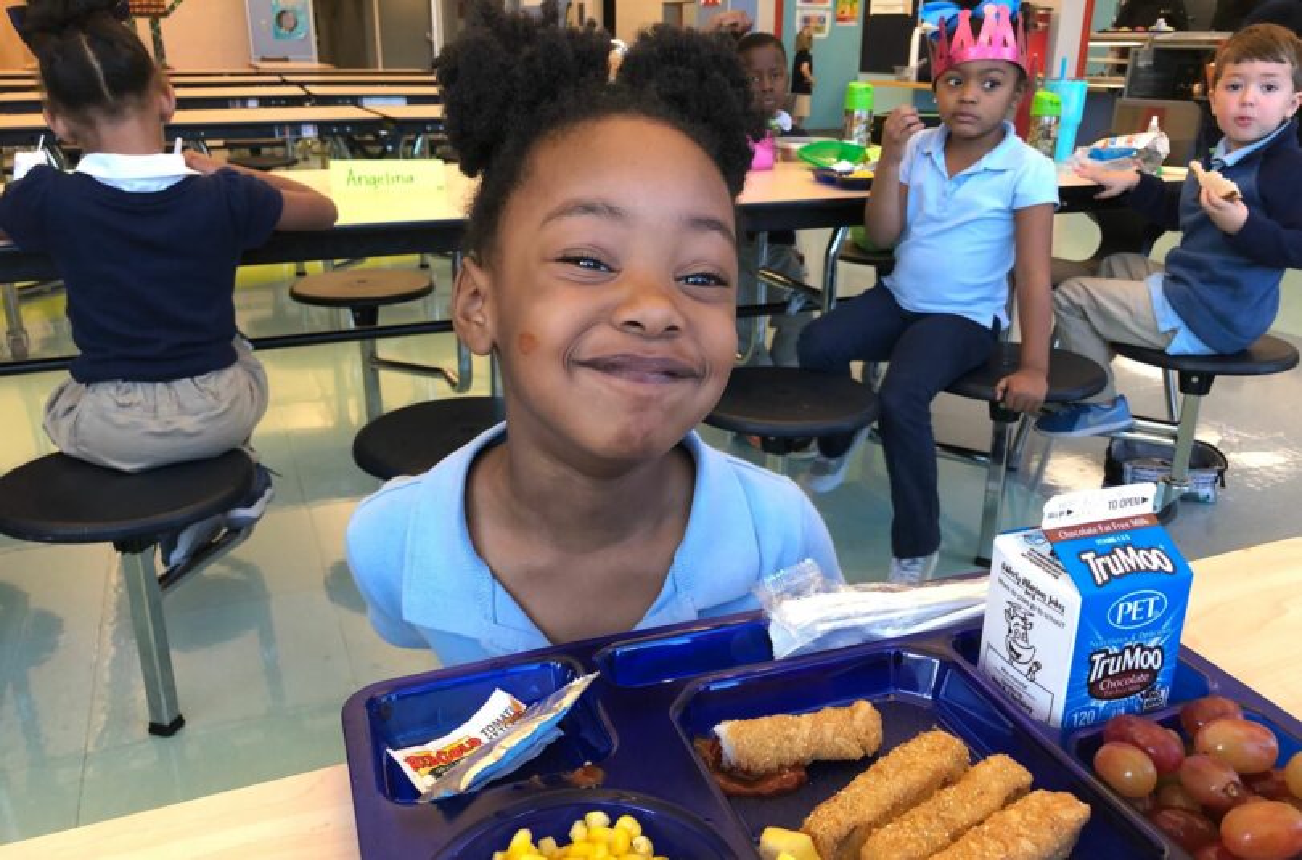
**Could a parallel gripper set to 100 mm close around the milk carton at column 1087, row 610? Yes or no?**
yes

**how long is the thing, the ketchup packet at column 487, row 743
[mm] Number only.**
79

